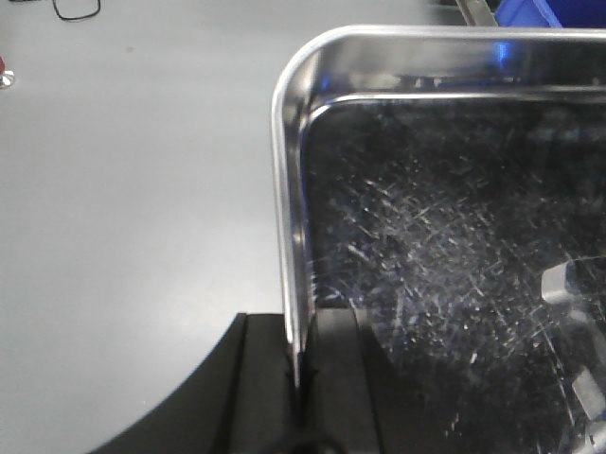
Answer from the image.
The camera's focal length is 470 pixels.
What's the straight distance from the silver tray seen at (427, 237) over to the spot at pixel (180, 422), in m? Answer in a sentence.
Taking depth into account, the silver tray seen at (427, 237) and the spot at pixel (180, 422) are 0.104 metres apart.
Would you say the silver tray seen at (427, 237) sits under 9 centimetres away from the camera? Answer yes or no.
no
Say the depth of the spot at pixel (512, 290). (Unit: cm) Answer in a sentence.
The camera is separated from the spot at pixel (512, 290) by 15.4 centimetres.
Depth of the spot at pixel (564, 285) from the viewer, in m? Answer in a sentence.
Along the camera's viewing axis, the spot at pixel (564, 285) is 0.171 metres out.
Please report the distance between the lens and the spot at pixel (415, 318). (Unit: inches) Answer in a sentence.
In this image, the depth of the spot at pixel (415, 318) is roughly 5.8 inches.
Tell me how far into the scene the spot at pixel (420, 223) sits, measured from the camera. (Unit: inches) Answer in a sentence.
Relative to the camera, the spot at pixel (420, 223) sits at a depth of 6.2 inches.
